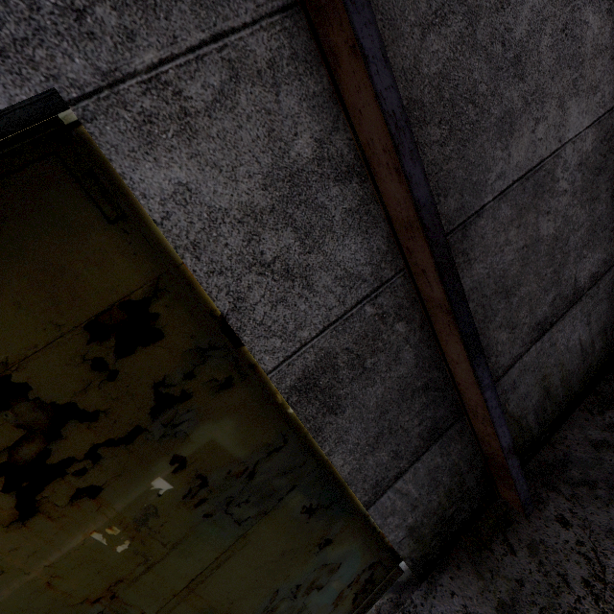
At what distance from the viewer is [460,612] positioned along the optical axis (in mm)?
2348

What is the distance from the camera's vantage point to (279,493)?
2053mm

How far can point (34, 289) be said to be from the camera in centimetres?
130

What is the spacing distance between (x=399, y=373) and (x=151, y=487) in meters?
1.59

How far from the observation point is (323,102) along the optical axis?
1.43m

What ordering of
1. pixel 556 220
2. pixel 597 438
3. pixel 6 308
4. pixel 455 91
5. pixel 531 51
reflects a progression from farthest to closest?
pixel 597 438 → pixel 556 220 → pixel 531 51 → pixel 455 91 → pixel 6 308

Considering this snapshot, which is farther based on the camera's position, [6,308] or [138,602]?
[138,602]

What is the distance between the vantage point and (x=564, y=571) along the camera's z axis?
226cm

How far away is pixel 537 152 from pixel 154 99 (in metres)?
2.37

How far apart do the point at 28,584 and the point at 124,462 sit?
719mm

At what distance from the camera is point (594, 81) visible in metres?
2.20

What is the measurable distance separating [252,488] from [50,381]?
1290 millimetres

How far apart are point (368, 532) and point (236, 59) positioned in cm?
322

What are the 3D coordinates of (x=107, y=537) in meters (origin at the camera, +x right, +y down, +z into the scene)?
(-1.06, 1.23, 1.64)

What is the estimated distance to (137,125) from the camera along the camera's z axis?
1.16 m

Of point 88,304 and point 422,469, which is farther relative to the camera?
point 422,469

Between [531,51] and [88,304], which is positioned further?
[531,51]

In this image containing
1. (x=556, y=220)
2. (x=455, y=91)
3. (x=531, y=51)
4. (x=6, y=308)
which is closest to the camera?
(x=6, y=308)

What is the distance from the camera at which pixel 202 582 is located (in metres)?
1.95

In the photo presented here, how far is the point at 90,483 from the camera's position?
5.09 ft

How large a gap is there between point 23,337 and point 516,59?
119 inches

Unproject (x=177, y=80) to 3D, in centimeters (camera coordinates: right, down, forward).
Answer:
(-50, -87, 118)

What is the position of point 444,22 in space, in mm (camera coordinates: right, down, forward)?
(721, -1490, 1608)
